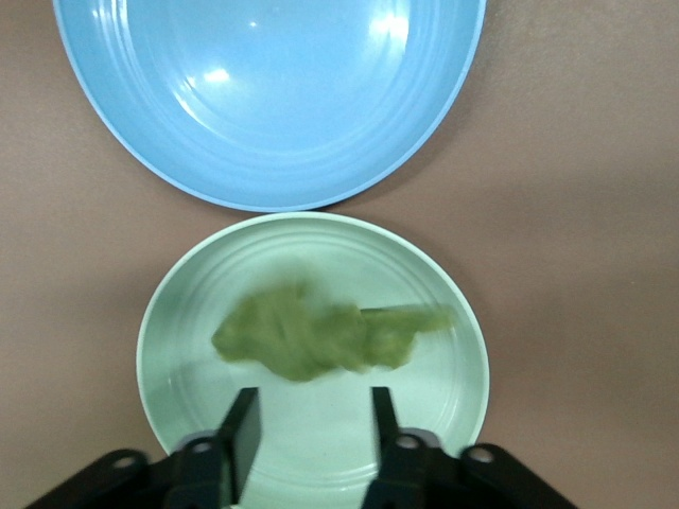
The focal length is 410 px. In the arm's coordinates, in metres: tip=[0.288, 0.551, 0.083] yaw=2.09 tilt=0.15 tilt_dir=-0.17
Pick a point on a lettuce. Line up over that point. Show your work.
Lettuce: pixel (318, 335)
Spot straight below the gripper: (332, 335)
Offset right in the image ≈ -0.008 m
Offset up in the image ≈ 0.000 m
Image right, in the arm's axes = (cos(yaw), sin(yaw)) = (cos(2.09), sin(2.09)) = (-0.496, 0.868)
Image up, in the arm's axes = (-sin(yaw), cos(yaw)) = (-0.868, -0.496)
Move = offset right * image right + offset up * image up = -0.008 * (-0.496, 0.868) + 0.000 * (-0.868, -0.496) = (0.004, -0.007) m
Target = tip + move = (0.288, 0.551) + (0.004, -0.007) = (0.292, 0.544) m
Length of the move = sqrt(0.004^2 + (-0.007)^2) = 0.008 m
Already lined up (within 0.02 m)? 0.008 < 0.02, so yes
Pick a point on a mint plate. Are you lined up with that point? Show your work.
Mint plate: pixel (446, 391)
Spot straight below the gripper: (332, 335)
Offset right in the image ≈ 0.064 m
Offset up in the image ≈ -0.033 m
Image right, in the arm's axes = (cos(yaw), sin(yaw)) = (cos(2.09), sin(2.09)) = (-0.496, 0.868)
Image up, in the arm's axes = (-sin(yaw), cos(yaw)) = (-0.868, -0.496)
Move = offset right * image right + offset up * image up = 0.064 * (-0.496, 0.868) + (-0.033) * (-0.868, -0.496) = (-0.003, 0.072) m
Target = tip + move = (0.288, 0.551) + (-0.003, 0.072) = (0.285, 0.623) m
Length of the move = sqrt((-0.003)^2 + 0.072^2) = 0.072 m
Lined up (within 0.02 m)? 0.072 >= 0.02, so no
